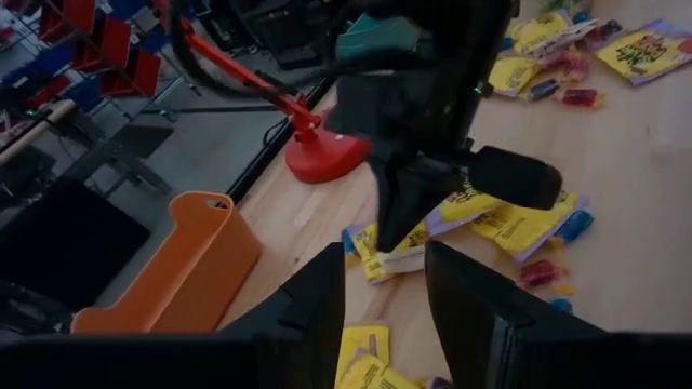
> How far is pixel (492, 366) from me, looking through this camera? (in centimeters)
6.5 cm
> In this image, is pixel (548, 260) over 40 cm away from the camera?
No
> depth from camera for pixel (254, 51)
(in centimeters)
372.4 cm
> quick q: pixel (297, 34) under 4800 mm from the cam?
Yes
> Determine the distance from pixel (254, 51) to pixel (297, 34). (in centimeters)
112.9 cm
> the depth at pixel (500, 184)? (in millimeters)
202 mm
